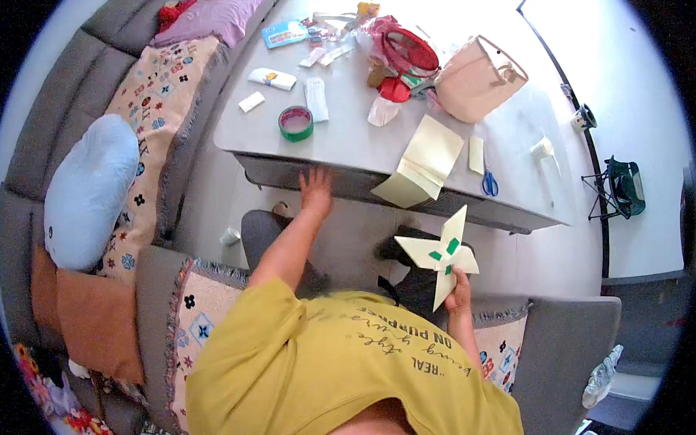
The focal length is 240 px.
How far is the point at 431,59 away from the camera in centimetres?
43.6

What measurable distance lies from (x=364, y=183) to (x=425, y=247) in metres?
0.232

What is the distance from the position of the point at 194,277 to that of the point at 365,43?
2.823 ft

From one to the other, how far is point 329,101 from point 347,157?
0.179 metres

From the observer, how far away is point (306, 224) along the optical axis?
1.591 ft

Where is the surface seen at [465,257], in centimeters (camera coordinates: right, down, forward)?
(28.7, 9.6, 51.4)

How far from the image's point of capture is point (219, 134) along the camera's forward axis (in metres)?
0.556

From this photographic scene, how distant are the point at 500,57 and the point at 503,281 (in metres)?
1.270

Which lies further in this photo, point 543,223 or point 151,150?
point 543,223

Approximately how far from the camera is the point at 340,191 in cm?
62.1

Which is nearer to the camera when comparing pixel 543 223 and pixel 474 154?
pixel 474 154

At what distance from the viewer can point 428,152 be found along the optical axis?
585mm

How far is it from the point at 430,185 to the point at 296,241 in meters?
0.358

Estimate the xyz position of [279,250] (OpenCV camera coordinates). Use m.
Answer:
(-0.122, 0.058, 0.404)

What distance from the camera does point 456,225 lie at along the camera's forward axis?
0.518 meters

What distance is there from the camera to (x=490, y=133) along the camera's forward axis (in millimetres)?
654

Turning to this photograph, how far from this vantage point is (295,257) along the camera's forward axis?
413 mm

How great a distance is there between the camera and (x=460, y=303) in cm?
48.6

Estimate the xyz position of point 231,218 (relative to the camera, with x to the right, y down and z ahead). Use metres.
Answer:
(-0.580, 0.001, 1.066)

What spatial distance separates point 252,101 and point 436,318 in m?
0.766
